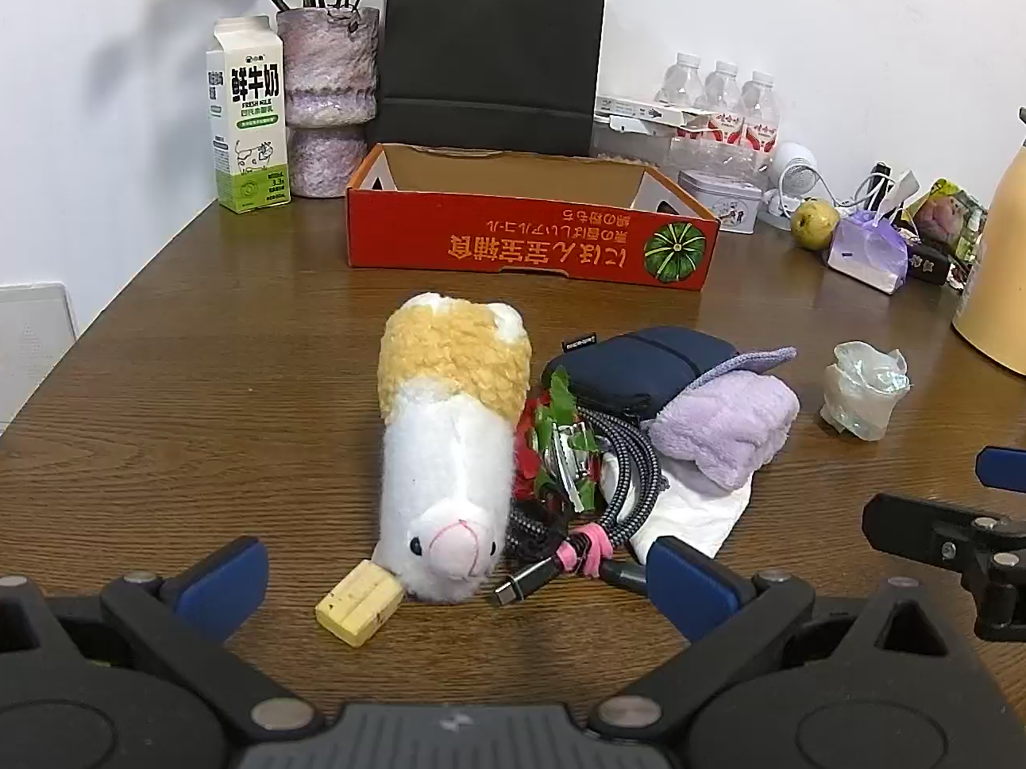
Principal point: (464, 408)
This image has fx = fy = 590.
(1) In the camera's frame, with x right, y down, z forward, what is the (x, y, z) position of the white plush toy in inches?
Solution: [0.0, -0.4, 8.4]
